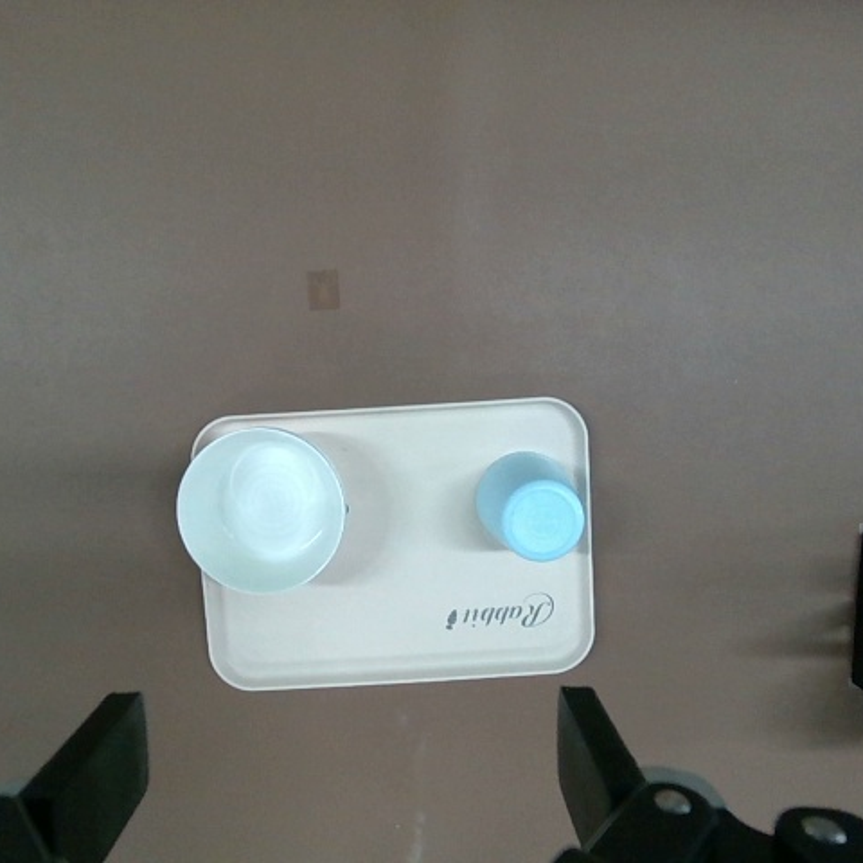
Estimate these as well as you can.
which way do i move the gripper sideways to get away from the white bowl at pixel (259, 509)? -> right
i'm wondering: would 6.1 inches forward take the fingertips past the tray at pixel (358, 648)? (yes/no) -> no
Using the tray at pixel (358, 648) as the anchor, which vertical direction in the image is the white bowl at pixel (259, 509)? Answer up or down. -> up
